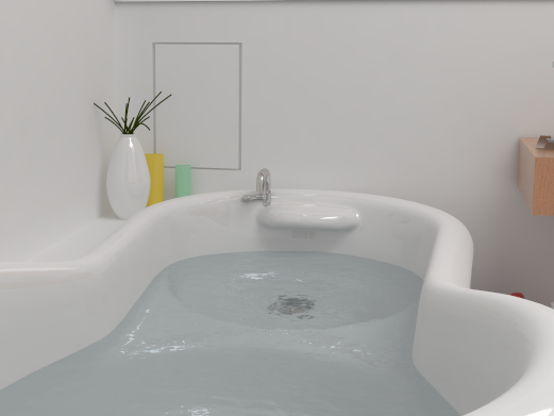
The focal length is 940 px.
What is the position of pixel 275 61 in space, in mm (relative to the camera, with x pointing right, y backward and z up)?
(-3, -2416, 377)

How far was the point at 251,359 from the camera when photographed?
159cm

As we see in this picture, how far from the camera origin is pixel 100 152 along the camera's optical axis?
2.39 metres

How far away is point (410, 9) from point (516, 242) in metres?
0.63

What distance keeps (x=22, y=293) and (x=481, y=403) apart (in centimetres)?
71

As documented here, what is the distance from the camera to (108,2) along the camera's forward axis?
7.88 feet

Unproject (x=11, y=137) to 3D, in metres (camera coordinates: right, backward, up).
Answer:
(-0.53, -1.86, 0.14)

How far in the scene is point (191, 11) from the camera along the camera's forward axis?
2.42 meters

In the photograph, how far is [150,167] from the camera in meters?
2.48

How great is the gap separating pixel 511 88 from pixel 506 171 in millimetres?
205

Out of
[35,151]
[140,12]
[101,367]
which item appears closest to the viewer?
[101,367]

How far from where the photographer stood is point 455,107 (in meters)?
2.37

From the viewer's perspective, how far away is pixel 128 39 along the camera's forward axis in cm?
247

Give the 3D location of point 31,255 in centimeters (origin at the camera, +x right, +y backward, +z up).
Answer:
(-52, -199, -10)

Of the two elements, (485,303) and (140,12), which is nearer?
(485,303)

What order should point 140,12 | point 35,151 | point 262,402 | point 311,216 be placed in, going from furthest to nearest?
point 140,12 → point 311,216 → point 35,151 → point 262,402

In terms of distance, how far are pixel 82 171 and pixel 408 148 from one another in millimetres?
818

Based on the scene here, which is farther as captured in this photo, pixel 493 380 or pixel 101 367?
pixel 101 367

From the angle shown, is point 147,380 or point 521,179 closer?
point 147,380

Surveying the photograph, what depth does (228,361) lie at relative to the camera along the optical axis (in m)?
1.57

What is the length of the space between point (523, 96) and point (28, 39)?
120cm

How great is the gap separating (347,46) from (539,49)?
1.51 ft

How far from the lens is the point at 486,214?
2410 millimetres
